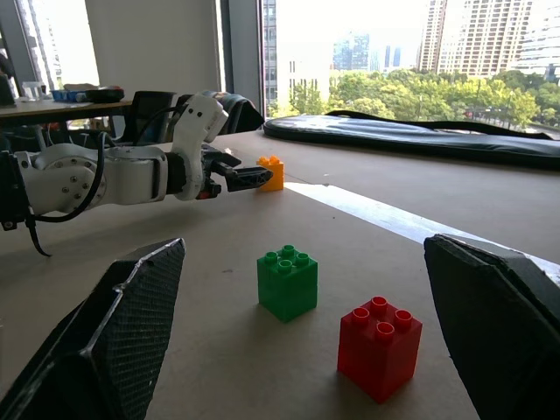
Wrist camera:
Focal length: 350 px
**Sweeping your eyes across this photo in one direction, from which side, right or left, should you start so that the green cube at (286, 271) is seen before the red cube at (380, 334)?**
left

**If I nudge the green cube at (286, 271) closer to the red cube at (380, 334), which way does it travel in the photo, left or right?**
right

